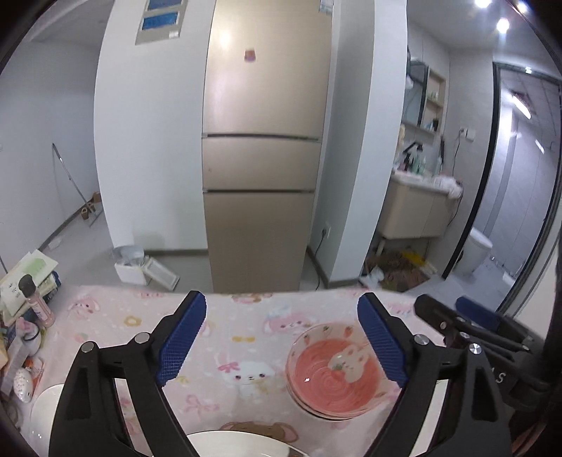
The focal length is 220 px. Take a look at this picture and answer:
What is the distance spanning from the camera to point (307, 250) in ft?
5.859

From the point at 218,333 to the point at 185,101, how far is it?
51.86 inches

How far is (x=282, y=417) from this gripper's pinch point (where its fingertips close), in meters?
0.204

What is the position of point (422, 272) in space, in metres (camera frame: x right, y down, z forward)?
(1.308, 0.351, 1.652)

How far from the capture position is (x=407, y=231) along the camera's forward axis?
1339mm

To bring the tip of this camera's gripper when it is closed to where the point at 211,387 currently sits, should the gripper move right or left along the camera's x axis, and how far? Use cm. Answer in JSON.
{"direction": "left", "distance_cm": 8.9}

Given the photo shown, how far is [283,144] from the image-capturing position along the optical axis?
2.772ft

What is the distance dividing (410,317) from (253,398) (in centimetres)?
33.1

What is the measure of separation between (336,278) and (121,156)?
5.639 feet

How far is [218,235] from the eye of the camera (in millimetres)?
1001

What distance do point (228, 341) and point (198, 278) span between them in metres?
1.220

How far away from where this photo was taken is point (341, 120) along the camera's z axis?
1.142 meters

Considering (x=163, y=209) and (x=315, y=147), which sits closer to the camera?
(x=315, y=147)

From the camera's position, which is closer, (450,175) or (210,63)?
(210,63)

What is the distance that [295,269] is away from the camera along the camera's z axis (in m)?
1.195

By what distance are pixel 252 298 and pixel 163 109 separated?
130.2cm

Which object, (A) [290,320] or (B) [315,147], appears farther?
(B) [315,147]

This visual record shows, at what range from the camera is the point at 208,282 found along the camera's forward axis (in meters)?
1.379

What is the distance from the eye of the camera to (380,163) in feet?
3.421

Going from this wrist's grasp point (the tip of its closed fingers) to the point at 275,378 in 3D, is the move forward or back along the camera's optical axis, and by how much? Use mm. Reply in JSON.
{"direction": "forward", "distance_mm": 118}

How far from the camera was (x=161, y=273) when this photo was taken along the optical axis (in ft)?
4.160

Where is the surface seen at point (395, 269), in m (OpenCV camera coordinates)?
(1.009, 0.301, 1.671)

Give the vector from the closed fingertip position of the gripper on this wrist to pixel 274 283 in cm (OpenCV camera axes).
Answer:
(-3.0, 24.5, 109.0)

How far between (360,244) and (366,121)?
74.0cm

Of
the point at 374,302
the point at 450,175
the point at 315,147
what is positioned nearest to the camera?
the point at 374,302

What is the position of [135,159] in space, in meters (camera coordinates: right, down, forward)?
(-0.972, -0.505, 1.154)

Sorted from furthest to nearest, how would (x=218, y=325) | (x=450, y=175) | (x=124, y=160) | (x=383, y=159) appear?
1. (x=450, y=175)
2. (x=124, y=160)
3. (x=383, y=159)
4. (x=218, y=325)
